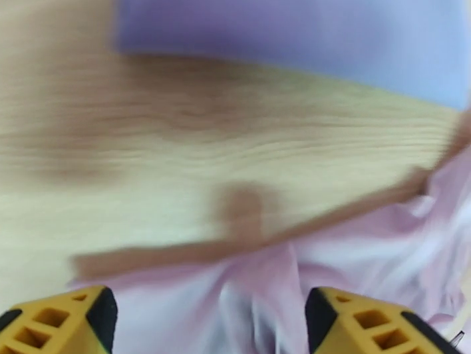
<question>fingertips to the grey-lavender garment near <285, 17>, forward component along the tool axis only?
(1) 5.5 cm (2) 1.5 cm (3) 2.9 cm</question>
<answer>1</answer>
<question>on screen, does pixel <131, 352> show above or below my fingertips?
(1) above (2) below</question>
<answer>2</answer>
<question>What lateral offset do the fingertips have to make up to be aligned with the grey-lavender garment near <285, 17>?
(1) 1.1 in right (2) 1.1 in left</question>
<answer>1</answer>
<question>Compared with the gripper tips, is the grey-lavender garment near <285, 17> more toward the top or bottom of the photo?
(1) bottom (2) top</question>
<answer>2</answer>
